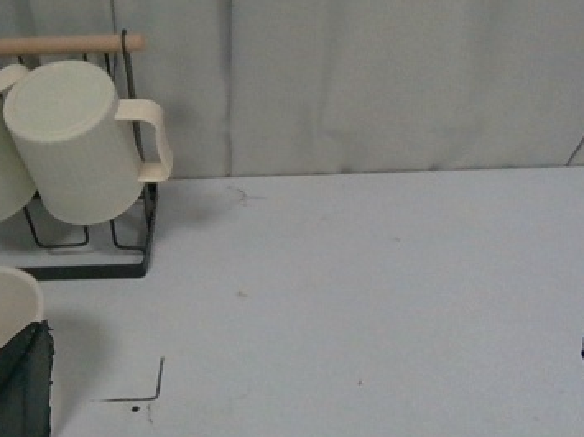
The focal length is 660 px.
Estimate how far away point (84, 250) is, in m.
0.546
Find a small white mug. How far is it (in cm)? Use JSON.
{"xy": [68, 117], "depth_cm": 42.5}
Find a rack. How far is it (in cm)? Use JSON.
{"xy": [83, 257], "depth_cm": 54.0}
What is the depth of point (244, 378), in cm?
43.2
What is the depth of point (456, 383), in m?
0.426
